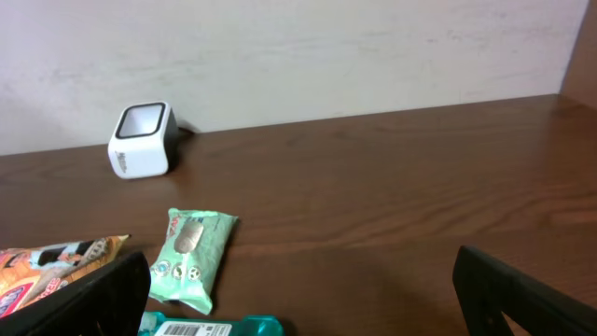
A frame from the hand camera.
whats the distance gripper tips -> the mint-green wipes pack near (183, 270)
Round it.
Answer:
0.22 m
